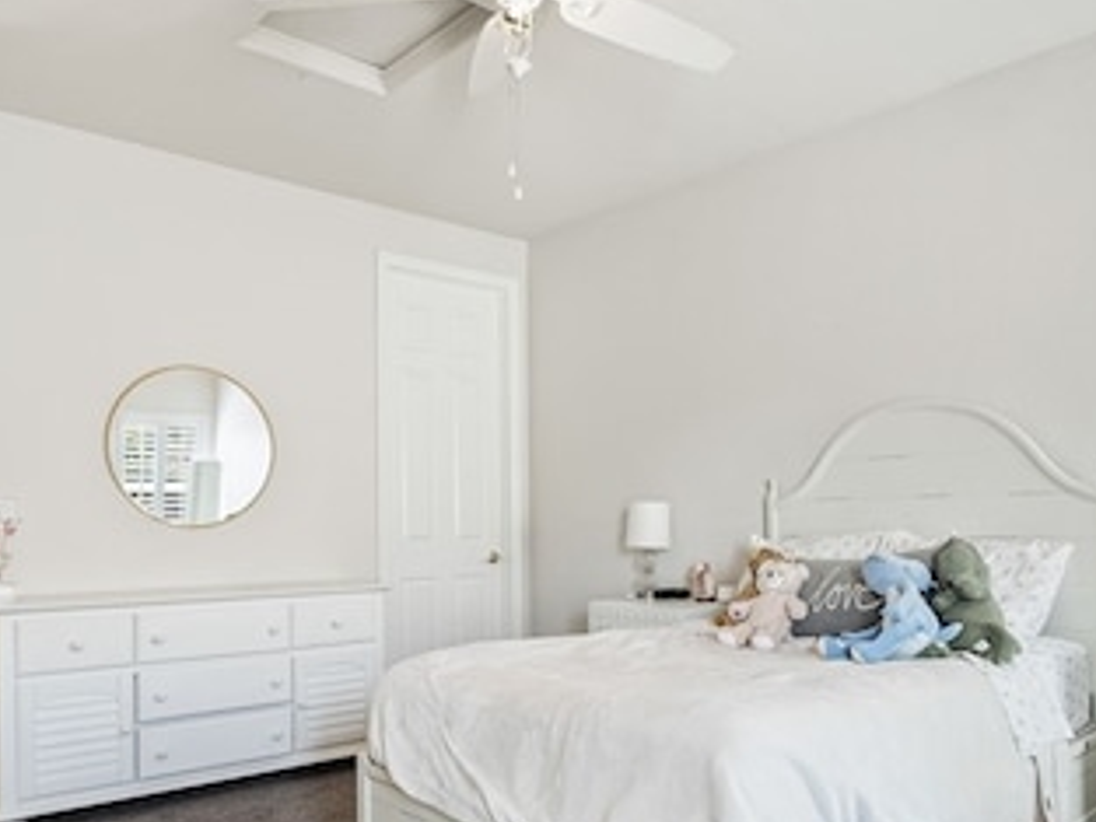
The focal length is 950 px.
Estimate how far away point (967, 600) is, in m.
2.809
